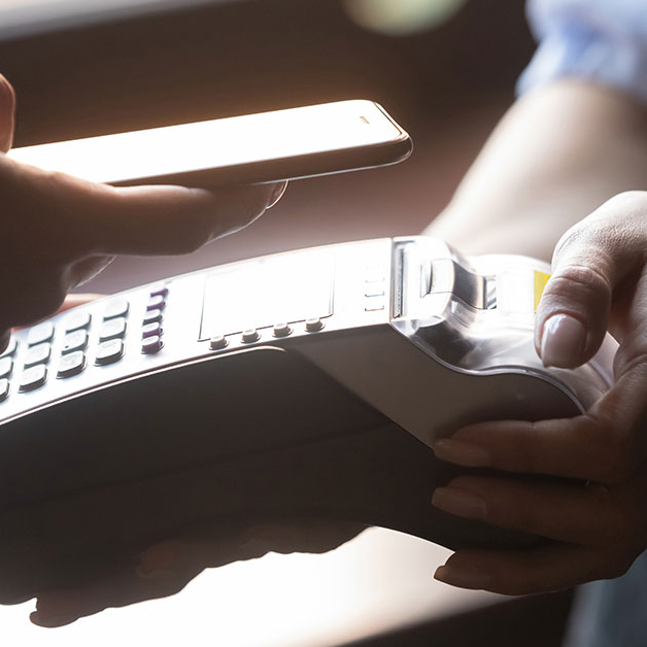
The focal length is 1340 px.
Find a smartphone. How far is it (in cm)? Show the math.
Position in the image: (235, 148)
Edges: (12, 156), (406, 134)
Span in pixels = √((406 − 12)² + (156 − 134)²) = 395 px
Actual span ≈ 10.8 cm
Distance from the camera = focal length × actual span ÷ span in pixels = 1340 × 10.8 ÷ 395 = 36.6 cm
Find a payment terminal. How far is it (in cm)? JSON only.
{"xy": [235, 410], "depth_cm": 38.4}
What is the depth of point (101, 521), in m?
0.392
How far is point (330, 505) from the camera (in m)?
0.404
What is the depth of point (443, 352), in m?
0.379
